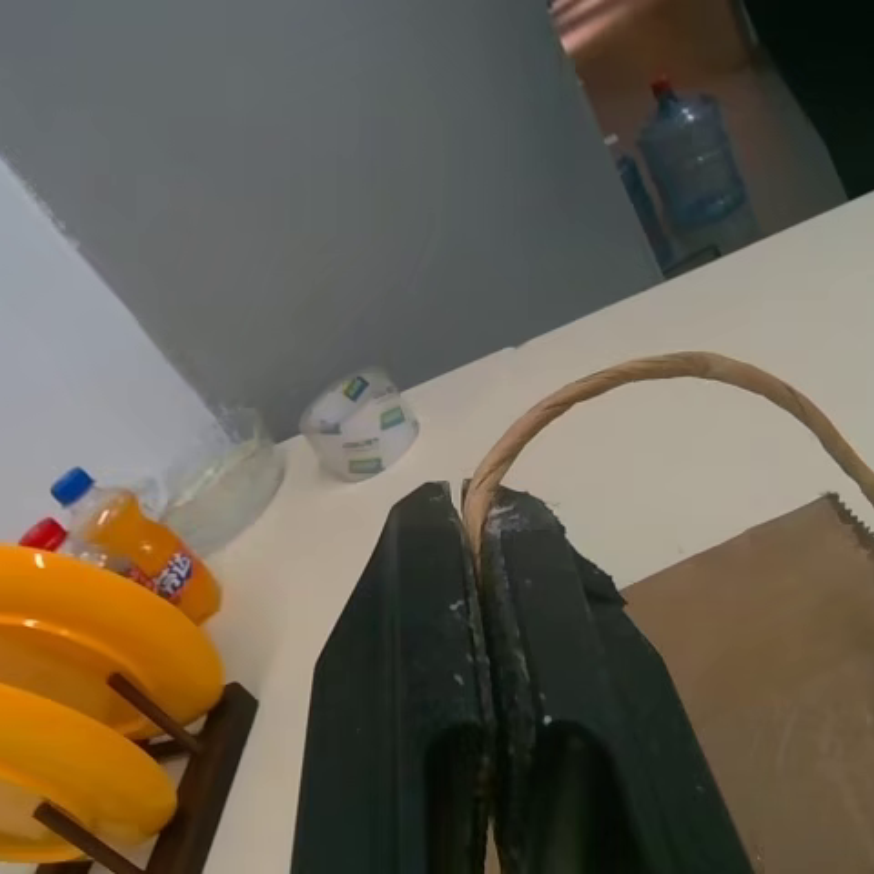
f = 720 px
gripper opening for the tape roll (inches) ... 3.4
the orange soda bottle camera depth (inches) ... 20.5
camera-to-tape roll distance (inches) ... 23.3
